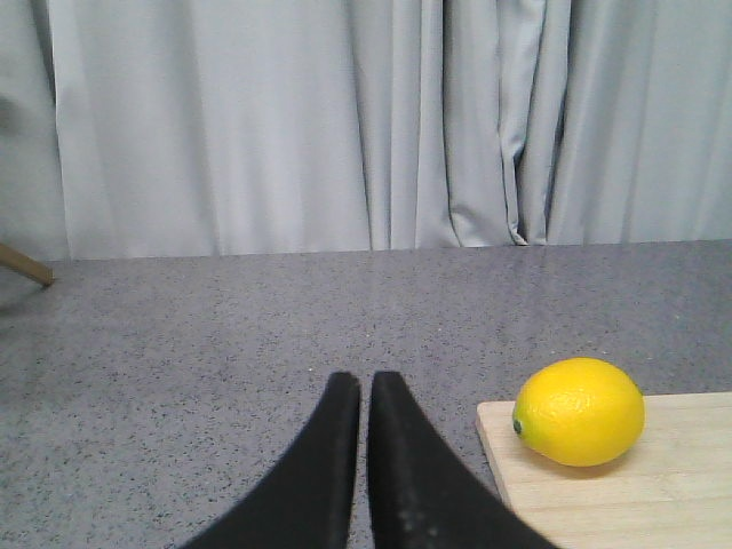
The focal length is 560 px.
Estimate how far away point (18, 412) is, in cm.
44.7
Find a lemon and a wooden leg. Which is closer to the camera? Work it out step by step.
Lemon: at (578, 411), depth ~ 34.3 cm
Wooden leg: at (14, 260), depth ~ 56.9 cm
Compare the depths: 34.3 < 56.9
Closer: lemon
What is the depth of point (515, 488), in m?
0.352
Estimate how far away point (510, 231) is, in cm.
74.0
